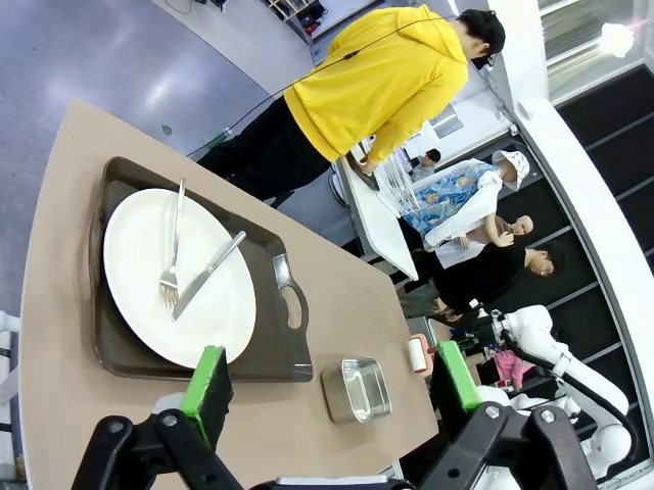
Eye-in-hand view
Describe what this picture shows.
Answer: A robot gripper with green-tipped fingers is over a table holding a tray with a plate and cutlery and a metal container, while several people and a white robot arm are in the room behind.
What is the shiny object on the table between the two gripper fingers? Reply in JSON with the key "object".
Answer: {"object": "rectangular metal container"}
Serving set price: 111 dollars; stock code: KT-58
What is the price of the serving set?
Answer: 111 dollars
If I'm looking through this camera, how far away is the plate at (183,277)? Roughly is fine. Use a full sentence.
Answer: The z-distance from the camera to the plate at (183,277) is 0.5 metres.
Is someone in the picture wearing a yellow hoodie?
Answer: Yes, someone near the top is wearing a yellow hoodie.
